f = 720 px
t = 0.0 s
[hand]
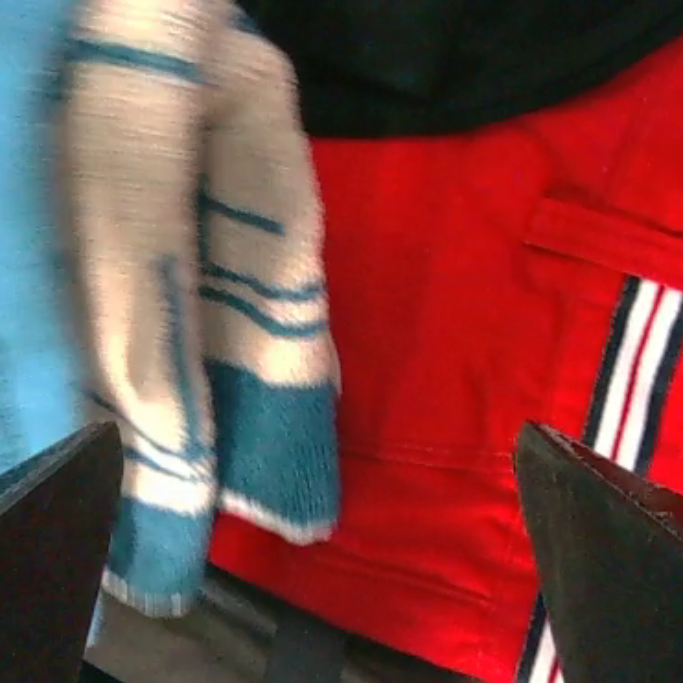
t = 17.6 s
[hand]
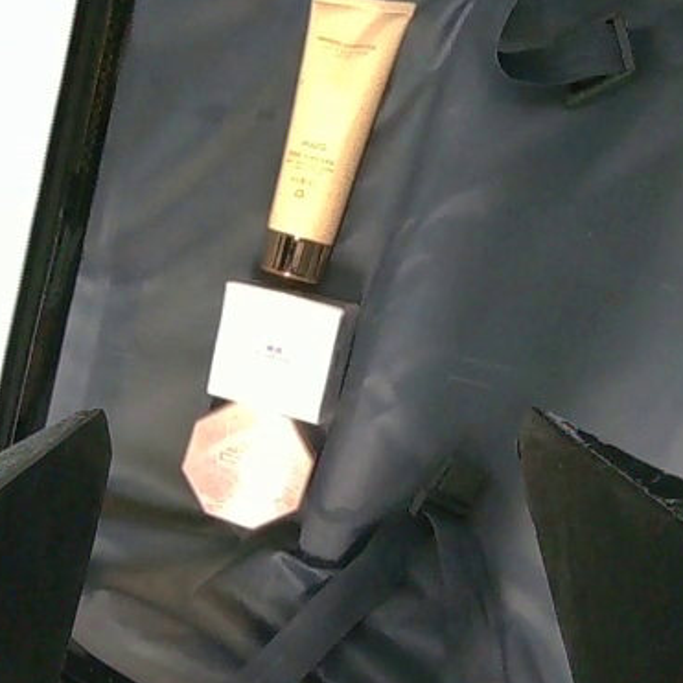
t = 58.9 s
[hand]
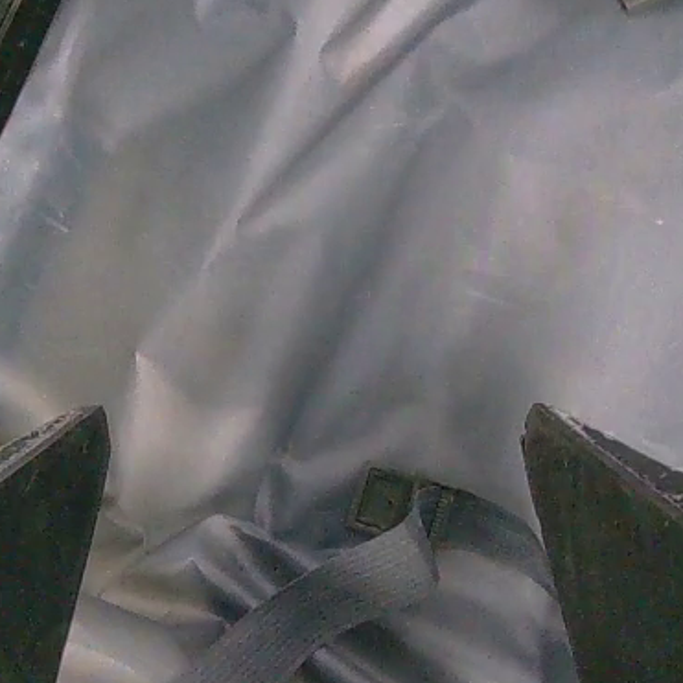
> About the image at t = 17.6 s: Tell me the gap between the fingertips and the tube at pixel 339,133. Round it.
about 24 cm
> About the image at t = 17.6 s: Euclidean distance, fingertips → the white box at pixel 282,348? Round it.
about 19 cm
